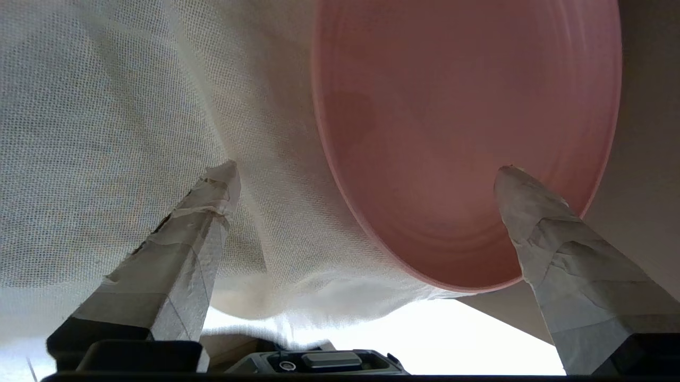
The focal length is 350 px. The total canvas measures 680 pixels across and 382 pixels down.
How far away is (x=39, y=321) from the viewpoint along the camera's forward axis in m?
0.12

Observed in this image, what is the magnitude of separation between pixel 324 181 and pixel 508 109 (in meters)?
0.14

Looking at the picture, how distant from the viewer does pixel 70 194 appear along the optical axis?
11.3 cm

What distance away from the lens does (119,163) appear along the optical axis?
0.12m

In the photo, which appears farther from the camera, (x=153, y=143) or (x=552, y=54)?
(x=552, y=54)

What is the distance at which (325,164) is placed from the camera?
0.14 m

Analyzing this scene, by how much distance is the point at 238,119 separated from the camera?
123 millimetres

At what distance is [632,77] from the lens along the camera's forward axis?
23.1 centimetres

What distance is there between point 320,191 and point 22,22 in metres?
0.10

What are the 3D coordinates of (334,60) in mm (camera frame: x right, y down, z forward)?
(-2, -51, 131)

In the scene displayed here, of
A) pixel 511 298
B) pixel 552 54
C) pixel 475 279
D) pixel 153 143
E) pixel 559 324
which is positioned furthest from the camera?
pixel 511 298

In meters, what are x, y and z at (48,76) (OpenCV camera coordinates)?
(-0.087, -0.036, 0.102)

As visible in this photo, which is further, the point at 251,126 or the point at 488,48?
the point at 488,48

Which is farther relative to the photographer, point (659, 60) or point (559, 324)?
point (659, 60)

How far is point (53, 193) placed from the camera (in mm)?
111

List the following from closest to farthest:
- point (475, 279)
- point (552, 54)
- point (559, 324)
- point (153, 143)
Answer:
point (559, 324)
point (153, 143)
point (475, 279)
point (552, 54)

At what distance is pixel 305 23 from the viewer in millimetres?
121

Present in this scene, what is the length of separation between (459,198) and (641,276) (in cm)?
11.4

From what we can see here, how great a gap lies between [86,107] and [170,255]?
0.07 m

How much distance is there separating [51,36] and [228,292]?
0.11 meters

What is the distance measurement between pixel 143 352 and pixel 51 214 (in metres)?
0.08

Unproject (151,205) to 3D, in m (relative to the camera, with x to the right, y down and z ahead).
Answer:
(-0.070, 0.004, 0.127)

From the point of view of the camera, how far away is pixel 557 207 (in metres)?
0.10
